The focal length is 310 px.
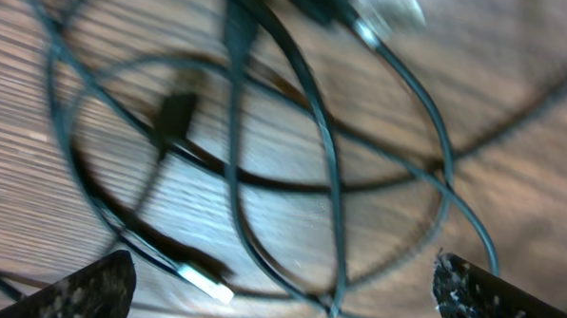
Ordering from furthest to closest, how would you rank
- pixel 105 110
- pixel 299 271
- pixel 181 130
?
1. pixel 299 271
2. pixel 105 110
3. pixel 181 130

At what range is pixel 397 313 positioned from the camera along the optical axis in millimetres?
174

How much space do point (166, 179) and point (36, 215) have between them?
0.225 feet

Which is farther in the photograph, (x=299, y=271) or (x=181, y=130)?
(x=299, y=271)

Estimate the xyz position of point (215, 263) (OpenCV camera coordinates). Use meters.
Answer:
(-0.035, 0.054, 0.159)

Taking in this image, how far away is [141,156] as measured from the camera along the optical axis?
0.131m

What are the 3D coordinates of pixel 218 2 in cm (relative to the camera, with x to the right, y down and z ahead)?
(-2.2, -5.3, 10.4)

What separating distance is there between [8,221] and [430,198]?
7.87 inches

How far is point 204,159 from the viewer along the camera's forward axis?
131 mm

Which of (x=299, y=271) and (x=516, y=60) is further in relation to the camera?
(x=299, y=271)

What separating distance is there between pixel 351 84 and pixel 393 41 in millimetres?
20

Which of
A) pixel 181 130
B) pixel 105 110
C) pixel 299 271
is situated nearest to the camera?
pixel 181 130

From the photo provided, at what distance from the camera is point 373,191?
0.450 feet

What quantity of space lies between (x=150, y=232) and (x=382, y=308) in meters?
0.131

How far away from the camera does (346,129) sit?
124 millimetres

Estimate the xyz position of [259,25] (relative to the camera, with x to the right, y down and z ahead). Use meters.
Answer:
(-0.008, -0.046, 0.106)

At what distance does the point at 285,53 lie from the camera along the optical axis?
0.111 meters

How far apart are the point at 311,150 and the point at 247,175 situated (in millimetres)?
30

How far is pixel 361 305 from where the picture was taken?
0.562ft

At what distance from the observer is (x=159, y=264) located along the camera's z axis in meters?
0.156

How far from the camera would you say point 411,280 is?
0.532 feet

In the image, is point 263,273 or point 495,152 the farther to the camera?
point 263,273

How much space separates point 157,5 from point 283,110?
0.186ft
